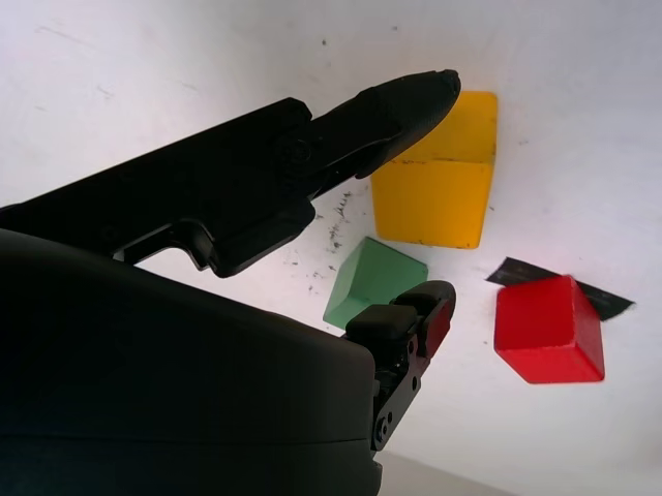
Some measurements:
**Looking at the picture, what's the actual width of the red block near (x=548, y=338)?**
Maybe 6.5 centimetres.

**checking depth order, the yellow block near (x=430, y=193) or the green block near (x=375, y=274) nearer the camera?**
The yellow block, I think.

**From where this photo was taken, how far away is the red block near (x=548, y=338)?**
Roughly 22.8 centimetres from the viewpoint.

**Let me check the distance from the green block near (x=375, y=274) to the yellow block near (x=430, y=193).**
Approximately 10.7 centimetres.

